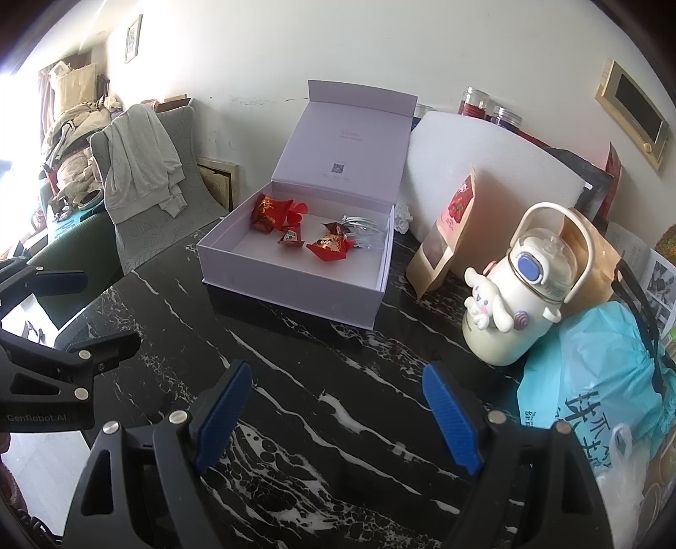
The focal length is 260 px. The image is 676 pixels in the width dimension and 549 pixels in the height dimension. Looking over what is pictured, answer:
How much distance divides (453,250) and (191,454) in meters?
0.290

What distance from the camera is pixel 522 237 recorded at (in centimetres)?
21.8

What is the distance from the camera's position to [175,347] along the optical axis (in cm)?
24.0

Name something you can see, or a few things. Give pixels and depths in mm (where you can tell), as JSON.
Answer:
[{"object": "coiled white cable", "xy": [363, 228]}, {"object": "blue plastic bag", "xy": [600, 380]}, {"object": "kraft snack pouch", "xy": [444, 241], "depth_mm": 289}, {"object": "white board", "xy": [486, 169], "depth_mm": 298}, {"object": "white gift box", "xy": [292, 292], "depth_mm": 288}, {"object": "black marble table", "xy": [296, 401], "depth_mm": 224}]

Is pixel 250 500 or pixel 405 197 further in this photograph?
pixel 405 197

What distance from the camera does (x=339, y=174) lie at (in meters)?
0.424

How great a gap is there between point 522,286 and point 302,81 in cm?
77.9

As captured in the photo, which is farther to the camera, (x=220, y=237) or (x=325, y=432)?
(x=220, y=237)

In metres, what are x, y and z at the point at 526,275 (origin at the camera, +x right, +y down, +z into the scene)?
(0.177, -0.015, 0.193)

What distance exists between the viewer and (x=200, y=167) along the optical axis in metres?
1.000

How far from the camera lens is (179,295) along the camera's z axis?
292mm

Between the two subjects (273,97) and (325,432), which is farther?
(273,97)

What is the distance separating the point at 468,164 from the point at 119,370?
52.8cm

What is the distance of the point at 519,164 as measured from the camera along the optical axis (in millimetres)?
257

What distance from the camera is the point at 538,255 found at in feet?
0.593

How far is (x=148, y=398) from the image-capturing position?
0.193 meters

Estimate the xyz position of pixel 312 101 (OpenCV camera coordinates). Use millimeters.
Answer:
(-49, -410, 451)

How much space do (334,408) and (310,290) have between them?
4.96 inches
